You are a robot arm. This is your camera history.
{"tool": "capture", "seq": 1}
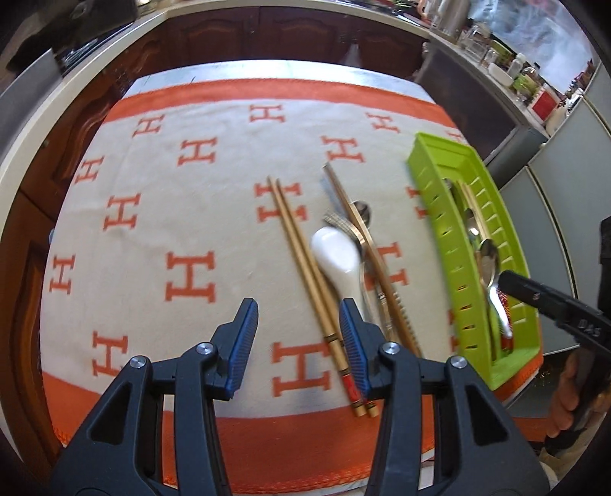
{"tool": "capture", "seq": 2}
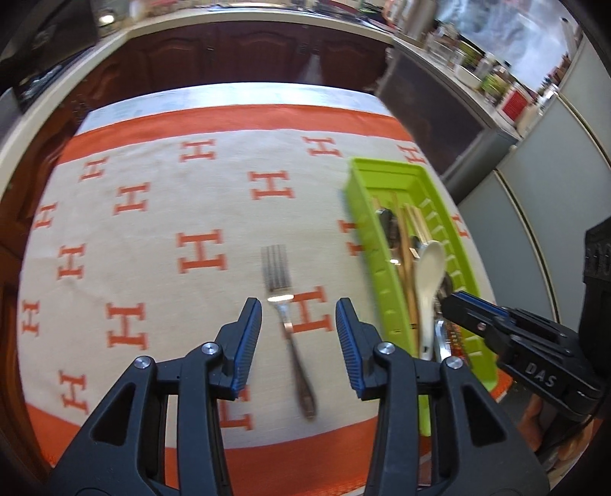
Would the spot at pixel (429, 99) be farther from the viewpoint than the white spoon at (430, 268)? yes
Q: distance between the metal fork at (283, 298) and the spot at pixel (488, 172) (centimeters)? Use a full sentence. The distance of the metal fork at (283, 298) from the spot at pixel (488, 172) is about 75.5 cm.
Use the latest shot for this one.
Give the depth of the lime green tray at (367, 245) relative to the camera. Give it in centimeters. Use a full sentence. The lime green tray at (367, 245) sits 24.1 cm from the camera.
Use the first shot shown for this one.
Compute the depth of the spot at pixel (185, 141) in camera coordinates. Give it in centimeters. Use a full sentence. The spot at pixel (185, 141) sits 24.7 cm from the camera.
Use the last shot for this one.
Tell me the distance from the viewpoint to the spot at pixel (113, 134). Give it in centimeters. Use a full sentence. The depth at the spot at pixel (113, 134) is 27.0 cm.
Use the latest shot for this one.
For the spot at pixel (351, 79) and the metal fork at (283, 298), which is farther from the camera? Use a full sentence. Comparing the metal fork at (283, 298) and the spot at pixel (351, 79), the more distant object is the spot at pixel (351, 79).
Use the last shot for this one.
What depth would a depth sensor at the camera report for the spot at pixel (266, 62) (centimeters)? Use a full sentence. Relative to the camera, the spot at pixel (266, 62) sits at a depth of 73.4 cm.
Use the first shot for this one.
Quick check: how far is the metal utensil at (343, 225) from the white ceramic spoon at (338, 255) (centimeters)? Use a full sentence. A string stretched from the metal utensil at (343, 225) to the white ceramic spoon at (338, 255) would measure 3.9 cm.
